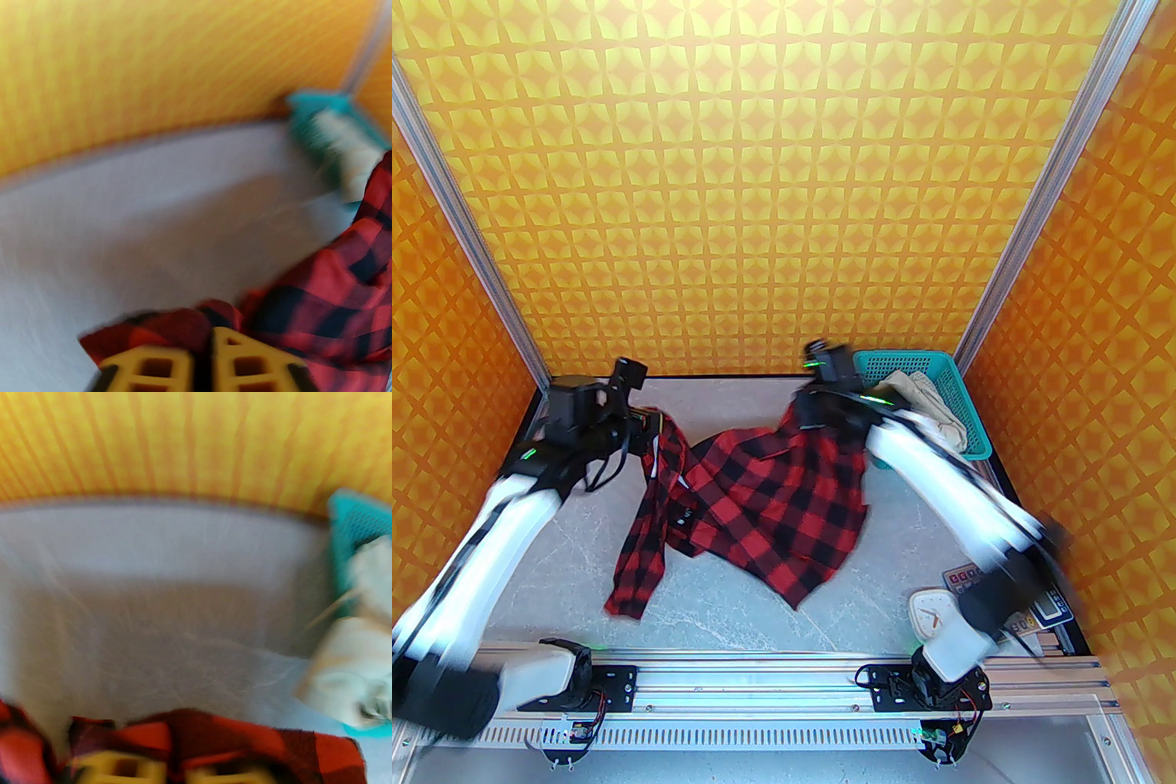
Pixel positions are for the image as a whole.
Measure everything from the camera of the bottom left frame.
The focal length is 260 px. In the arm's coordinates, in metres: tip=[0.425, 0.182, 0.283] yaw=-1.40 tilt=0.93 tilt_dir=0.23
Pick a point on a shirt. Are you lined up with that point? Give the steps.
Shirt: at (228, 737)
Where the gripper would land if it went straight down: (170, 727)
Offset right in the image ≈ 0.020 m
Offset up in the image ≈ -0.004 m
Image right, in the arm's axes = (cos(yaw), sin(yaw)) = (cos(-1.40), sin(-1.40)) = (0.170, -0.985)
Image up, in the arm's axes = (-sin(yaw), cos(yaw)) = (0.985, 0.170)
Move = offset right × image right + offset up × image up = 0.020 × (0.170, -0.985) + (-0.004) × (0.985, 0.170) = (-0.001, -0.020) m
New position = tip + move = (0.425, 0.182) + (-0.001, -0.020) = (0.424, 0.162) m
Length of the move = √((-0.001)² + (-0.020)²) = 0.02002 m
Lined up (within 0.02 m)? 0.02002 ≥ 0.02, so no
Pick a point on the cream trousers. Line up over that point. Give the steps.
Cream trousers: at (372, 660)
Where the gripper would land if it went straight down: (170, 727)
Offset right in the image ≈ 0.187 m
Offset up in the image ≈ 0.027 m
Image right, in the arm's axes = (cos(yaw), sin(yaw)) = (cos(-1.40), sin(-1.40)) = (0.170, -0.985)
Image up, in the arm's axes = (-sin(yaw), cos(yaw)) = (0.985, 0.170)
Move = offset right × image right + offset up × image up = 0.187 × (0.170, -0.985) + 0.027 × (0.985, 0.170) = (0.058, -0.180) m
New position = tip + move = (0.425, 0.182) + (0.058, -0.180) = (0.483, 0.002) m
Length of the move = √(0.058² + (-0.180)²) = 0.189 m
Already lined up (within 0.02 m)? 0.189 ≥ 0.02, so no
